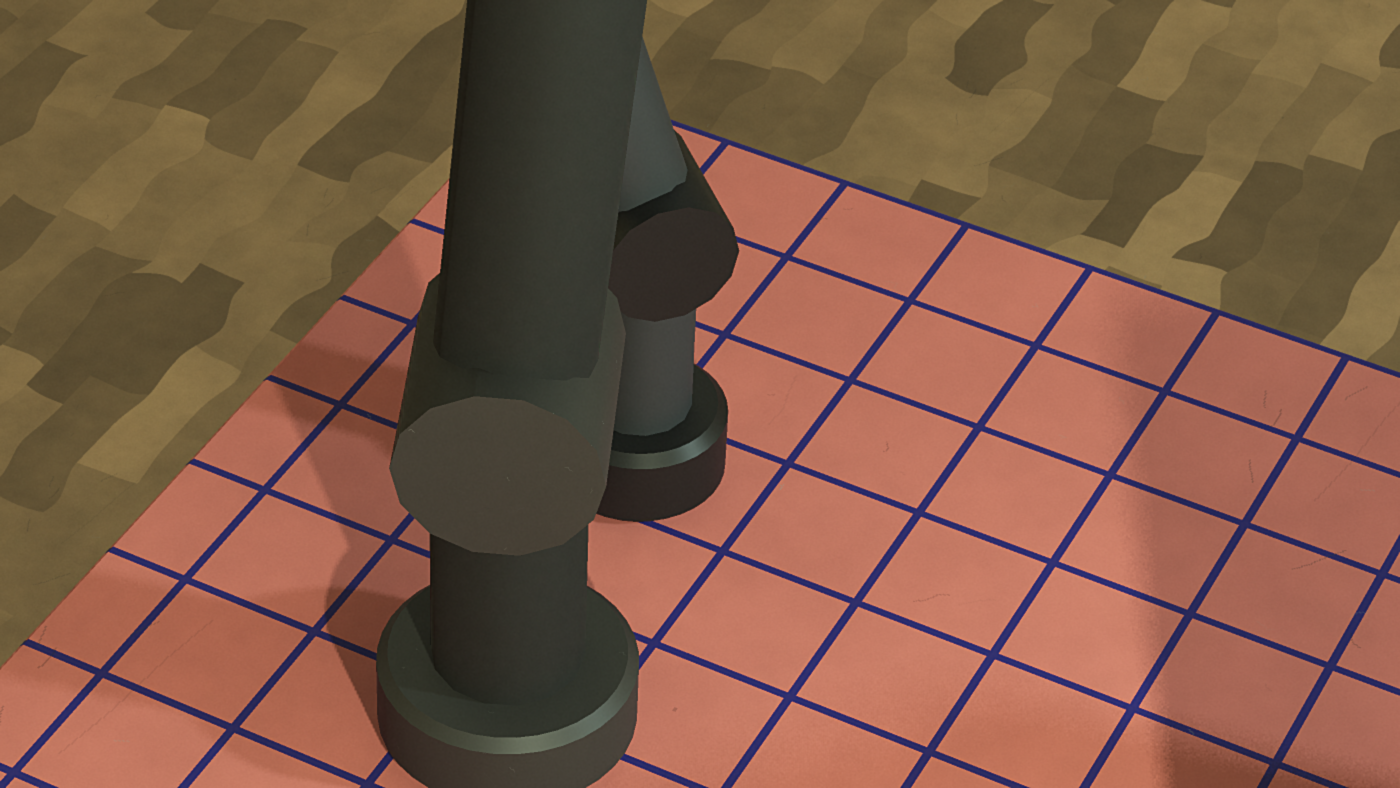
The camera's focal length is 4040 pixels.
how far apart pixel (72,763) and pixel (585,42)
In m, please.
roughly 0.37m
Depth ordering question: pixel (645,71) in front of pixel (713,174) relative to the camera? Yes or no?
yes
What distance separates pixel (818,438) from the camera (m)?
roughly 1.57m
